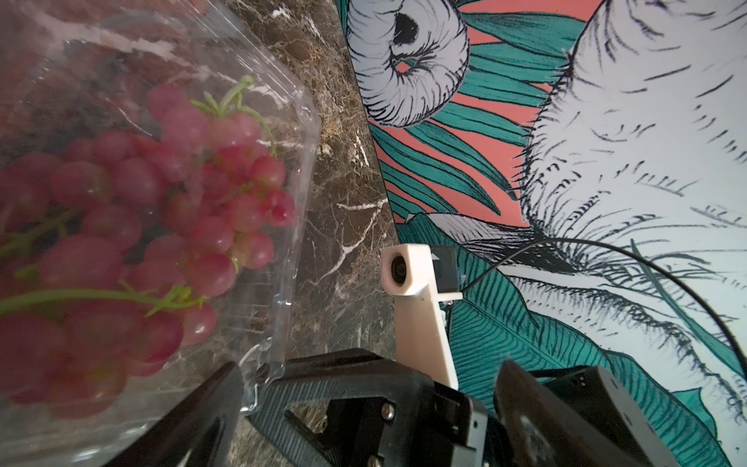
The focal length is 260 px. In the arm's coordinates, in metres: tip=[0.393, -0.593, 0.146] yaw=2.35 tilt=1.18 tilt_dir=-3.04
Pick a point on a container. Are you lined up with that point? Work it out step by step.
Container: pixel (86, 54)
Spot straight below the gripper: (318, 369)
Error right in the picture: about -0.085 m
Error up in the picture: about 0.139 m
Picture right, in the arm's axes = (cos(yaw), sin(yaw)) = (cos(2.35), sin(2.35)) = (-0.703, 0.711)
Picture up, in the arm's axes = (-sin(yaw), cos(yaw)) = (-0.711, -0.703)
Move = error right * picture right + error up * picture up = -0.085 * (-0.703, 0.711) + 0.139 * (-0.711, -0.703) = (-0.039, -0.158) m
Target = tip + move = (0.393, -0.593) + (-0.039, -0.158) = (0.354, -0.751) m
Distance to move = sqrt((-0.039)^2 + (-0.158)^2) = 0.163 m
Lined up (within 0.02 m)? 0.163 >= 0.02, so no
